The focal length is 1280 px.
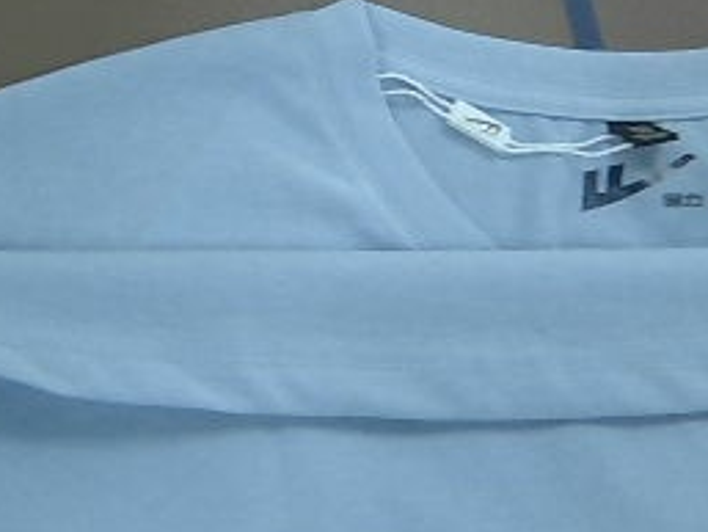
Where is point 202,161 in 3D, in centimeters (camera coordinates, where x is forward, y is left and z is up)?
(35.1, 4.2, 2.9)

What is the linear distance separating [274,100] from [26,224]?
0.085 metres

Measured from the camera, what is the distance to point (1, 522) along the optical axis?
0.295 m

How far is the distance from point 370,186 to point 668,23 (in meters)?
0.137

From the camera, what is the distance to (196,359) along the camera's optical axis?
329 millimetres

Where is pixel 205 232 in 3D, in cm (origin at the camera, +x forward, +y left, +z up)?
(34.4, 4.0, 0.9)

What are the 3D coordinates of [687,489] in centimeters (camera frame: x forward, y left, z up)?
(37.3, -9.0, -6.0)

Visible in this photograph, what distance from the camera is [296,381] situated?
0.337 meters

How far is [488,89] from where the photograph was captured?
0.401 metres

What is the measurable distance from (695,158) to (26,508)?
0.790ft

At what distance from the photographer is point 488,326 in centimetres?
36.7

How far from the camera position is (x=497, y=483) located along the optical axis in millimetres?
349

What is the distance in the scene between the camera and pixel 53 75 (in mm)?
342

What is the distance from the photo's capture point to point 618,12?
43.5 cm

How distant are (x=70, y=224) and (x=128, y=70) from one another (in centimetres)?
5.1

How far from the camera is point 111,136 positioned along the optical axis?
0.342 metres

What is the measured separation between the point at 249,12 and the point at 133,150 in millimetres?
62
